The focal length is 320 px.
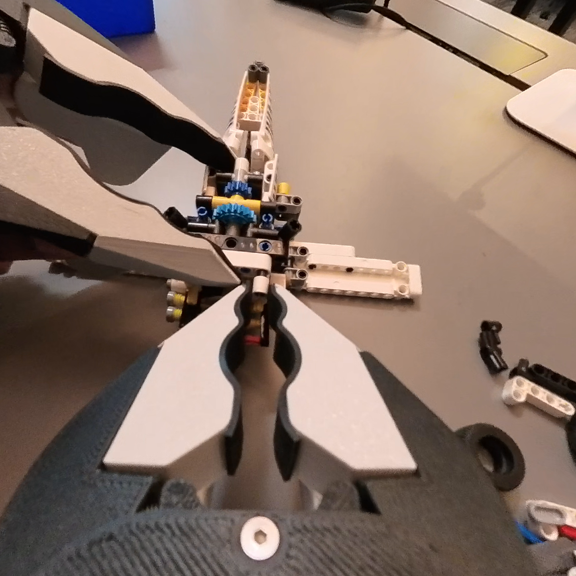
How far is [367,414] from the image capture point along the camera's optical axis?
7.4 centimetres

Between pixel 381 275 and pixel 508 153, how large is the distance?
20.8cm

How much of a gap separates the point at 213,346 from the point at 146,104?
4.55 inches

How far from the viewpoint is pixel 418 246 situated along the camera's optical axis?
0.797ft

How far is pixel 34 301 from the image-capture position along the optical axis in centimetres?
17.6

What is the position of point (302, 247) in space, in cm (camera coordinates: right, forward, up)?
(0.7, 19.9, 2.3)

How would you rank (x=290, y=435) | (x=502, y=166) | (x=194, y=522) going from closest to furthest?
(x=194, y=522), (x=290, y=435), (x=502, y=166)

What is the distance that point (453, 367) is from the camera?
0.192 meters

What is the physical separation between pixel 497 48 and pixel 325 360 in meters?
0.534

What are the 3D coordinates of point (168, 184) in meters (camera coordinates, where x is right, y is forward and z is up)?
(-0.092, 0.245, 0.077)

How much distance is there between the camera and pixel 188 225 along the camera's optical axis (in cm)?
15.4

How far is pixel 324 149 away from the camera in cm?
29.4

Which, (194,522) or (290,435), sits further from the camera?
(290,435)

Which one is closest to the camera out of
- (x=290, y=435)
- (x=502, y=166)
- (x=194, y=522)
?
(x=194, y=522)

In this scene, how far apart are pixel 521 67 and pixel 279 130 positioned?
32.6cm

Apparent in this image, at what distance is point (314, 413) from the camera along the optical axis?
0.240ft

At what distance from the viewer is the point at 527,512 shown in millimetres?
146

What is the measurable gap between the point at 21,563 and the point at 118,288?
16.5cm

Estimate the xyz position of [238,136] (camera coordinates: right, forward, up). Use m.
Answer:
(-0.030, 0.193, 0.086)

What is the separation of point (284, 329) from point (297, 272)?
0.088 meters

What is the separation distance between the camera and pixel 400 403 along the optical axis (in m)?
0.078
